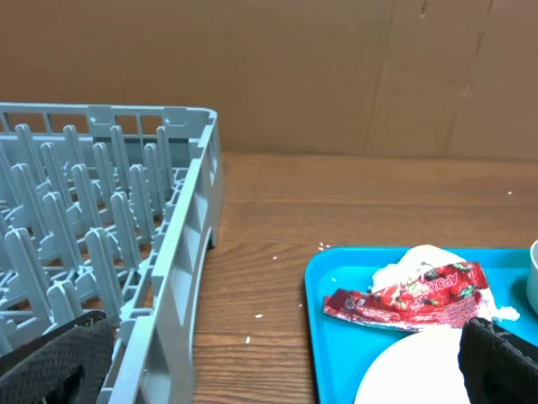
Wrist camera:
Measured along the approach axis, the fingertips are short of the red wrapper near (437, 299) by 0.162 m.
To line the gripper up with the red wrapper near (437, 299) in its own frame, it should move 0.123 m right and 0.130 m down.
